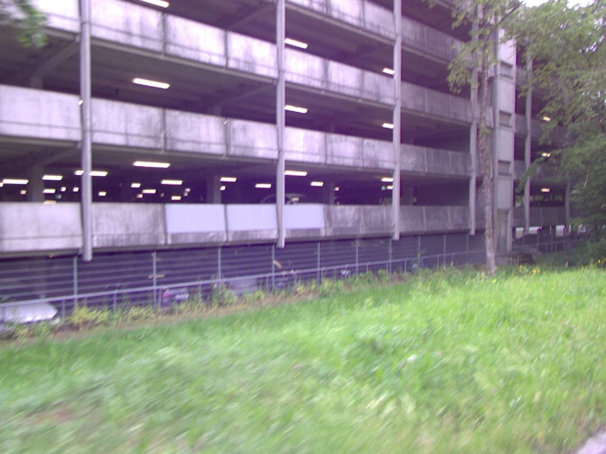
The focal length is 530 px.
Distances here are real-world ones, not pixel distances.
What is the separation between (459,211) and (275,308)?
52.9 ft

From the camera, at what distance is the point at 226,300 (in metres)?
17.6

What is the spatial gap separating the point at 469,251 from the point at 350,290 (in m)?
12.6

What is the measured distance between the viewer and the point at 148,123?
1551cm

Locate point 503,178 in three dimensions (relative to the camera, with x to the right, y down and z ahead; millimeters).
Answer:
(11812, -2752, 32518)

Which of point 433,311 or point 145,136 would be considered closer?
point 433,311

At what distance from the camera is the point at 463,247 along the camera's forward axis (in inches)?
1326

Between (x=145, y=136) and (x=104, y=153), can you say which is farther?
(x=104, y=153)

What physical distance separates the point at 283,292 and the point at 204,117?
22.2 ft

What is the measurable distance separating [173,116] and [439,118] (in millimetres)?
16159

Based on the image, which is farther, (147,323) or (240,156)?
(240,156)

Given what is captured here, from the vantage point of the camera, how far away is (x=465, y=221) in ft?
97.3

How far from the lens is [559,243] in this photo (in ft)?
131

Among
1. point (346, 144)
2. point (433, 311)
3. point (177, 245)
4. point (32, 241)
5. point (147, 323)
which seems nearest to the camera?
point (433, 311)

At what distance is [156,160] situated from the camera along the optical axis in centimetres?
1799

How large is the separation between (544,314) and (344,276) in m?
14.4

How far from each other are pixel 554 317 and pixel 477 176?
23.7m

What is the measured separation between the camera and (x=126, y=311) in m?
15.1

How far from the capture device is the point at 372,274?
23585 millimetres

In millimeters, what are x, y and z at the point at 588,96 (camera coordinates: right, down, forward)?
(12411, -5484, 24326)

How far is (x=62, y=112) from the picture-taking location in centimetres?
1365

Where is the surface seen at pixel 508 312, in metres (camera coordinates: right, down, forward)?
(2.75, 1.11, 7.39)

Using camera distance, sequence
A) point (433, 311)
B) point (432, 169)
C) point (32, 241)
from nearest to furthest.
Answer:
point (433, 311)
point (32, 241)
point (432, 169)
